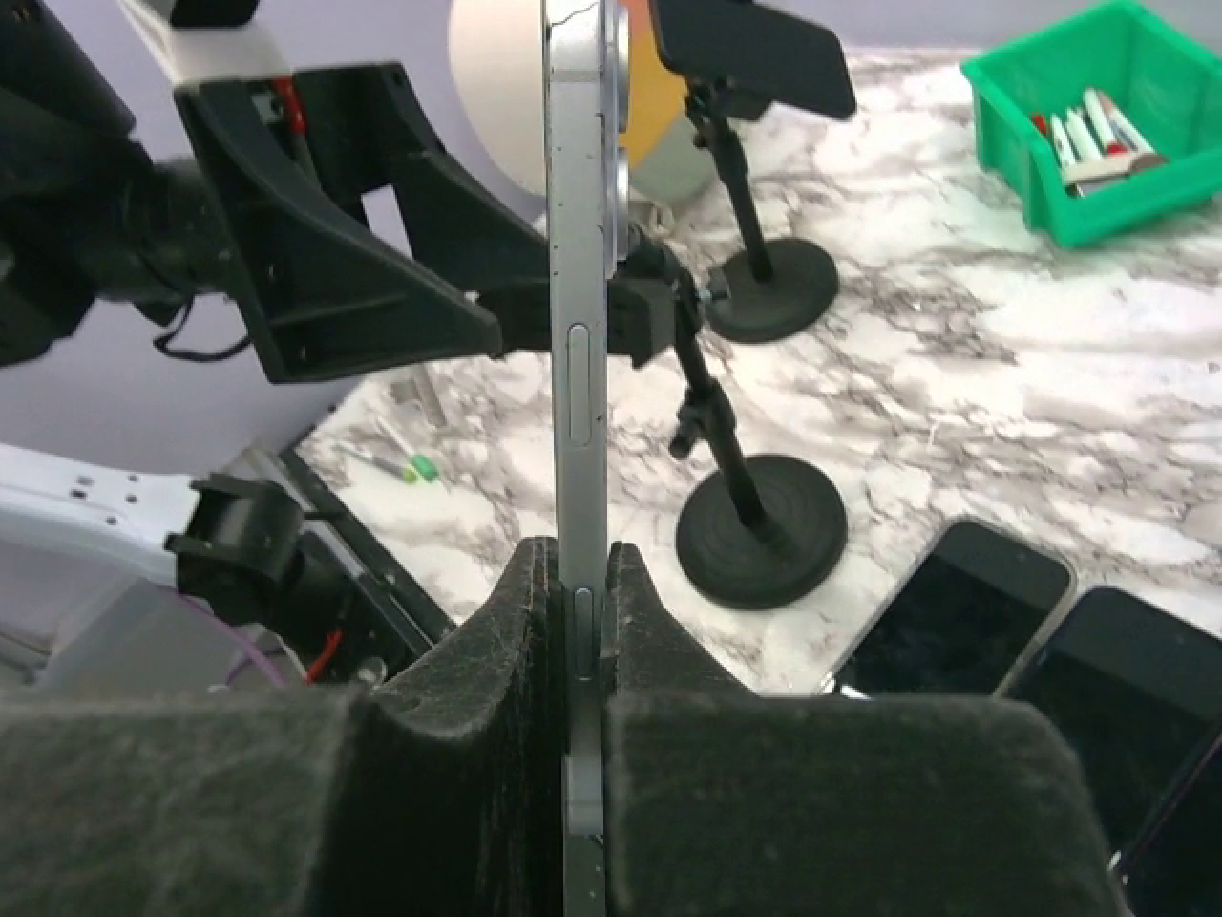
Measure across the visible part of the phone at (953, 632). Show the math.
Real size ≈ 6.9 cm
Opposite edges: (899, 589), (1005, 673)
Size in pixels = sqrt((1005 - 899)^2 + (673 - 589)^2) = 135 px
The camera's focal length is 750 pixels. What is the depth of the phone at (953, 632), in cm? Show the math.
Depth = focal length * real size / size in pixels = 750 * 6.9 / 135 = 38.3 cm
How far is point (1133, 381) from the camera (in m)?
0.454
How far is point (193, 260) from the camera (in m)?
0.297
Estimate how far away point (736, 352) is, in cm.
60.3
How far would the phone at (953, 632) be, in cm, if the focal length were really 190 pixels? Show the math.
Depth = focal length * real size / size in pixels = 190 * 6.9 / 135 = 9.7 cm
